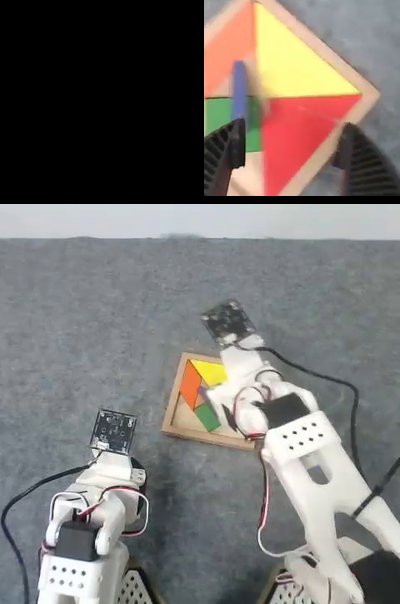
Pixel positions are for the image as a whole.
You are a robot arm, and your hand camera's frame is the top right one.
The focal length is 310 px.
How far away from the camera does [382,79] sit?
23.1cm

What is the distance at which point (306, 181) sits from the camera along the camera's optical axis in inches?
7.95

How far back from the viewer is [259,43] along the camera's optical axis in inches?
8.23

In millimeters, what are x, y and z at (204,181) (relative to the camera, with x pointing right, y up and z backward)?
(-29, -25, -93)

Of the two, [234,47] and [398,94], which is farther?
[398,94]

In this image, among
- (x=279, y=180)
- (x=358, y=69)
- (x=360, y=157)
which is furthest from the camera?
(x=358, y=69)

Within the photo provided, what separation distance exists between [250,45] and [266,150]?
7.1 cm

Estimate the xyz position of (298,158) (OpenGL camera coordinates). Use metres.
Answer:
(-0.003, -0.039, -0.204)

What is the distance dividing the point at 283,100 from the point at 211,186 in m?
0.119

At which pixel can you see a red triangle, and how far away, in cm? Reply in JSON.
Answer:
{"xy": [297, 128], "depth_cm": 20.6}

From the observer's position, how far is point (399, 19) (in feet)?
0.784

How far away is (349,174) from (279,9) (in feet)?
0.480

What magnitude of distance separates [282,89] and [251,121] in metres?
0.030

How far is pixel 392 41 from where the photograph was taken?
0.774 feet

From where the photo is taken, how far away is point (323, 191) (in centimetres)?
21.3

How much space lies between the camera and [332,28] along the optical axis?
0.751 feet

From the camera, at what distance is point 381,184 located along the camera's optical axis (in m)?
0.097

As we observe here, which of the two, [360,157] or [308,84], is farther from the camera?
[308,84]
